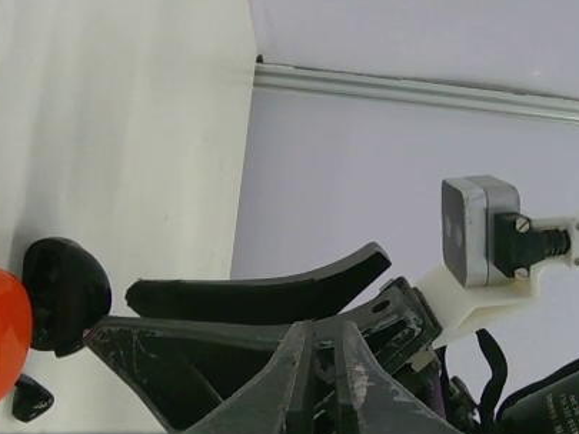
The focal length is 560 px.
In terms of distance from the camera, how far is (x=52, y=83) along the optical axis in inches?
10.01

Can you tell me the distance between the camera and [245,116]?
843 mm

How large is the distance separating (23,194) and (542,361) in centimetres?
84.5

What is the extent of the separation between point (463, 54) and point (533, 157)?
223mm

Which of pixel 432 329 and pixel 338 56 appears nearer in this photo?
pixel 432 329

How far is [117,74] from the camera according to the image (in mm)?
331

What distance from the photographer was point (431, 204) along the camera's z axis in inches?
35.89

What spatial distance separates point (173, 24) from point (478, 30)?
0.491m

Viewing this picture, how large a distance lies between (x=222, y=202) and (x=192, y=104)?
22.0cm

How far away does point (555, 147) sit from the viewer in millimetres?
920

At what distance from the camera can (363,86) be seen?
93.4cm

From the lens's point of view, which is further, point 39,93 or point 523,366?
point 523,366

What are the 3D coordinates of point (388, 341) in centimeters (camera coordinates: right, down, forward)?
(3.5, 4.5, 19.5)

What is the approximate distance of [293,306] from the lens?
0.860 ft

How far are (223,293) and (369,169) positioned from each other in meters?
0.696

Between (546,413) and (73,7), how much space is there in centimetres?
27.3

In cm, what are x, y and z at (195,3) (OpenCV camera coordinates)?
(-7.9, -18.0, 49.2)

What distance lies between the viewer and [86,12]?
0.282m

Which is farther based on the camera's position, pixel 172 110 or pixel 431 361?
pixel 172 110

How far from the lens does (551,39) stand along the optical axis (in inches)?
29.86

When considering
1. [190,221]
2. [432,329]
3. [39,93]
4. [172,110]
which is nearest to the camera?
[432,329]

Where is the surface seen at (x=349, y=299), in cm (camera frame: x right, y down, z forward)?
(2.9, 3.9, 26.3)

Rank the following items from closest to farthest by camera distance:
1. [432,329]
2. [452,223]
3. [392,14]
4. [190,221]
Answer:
[432,329], [452,223], [190,221], [392,14]
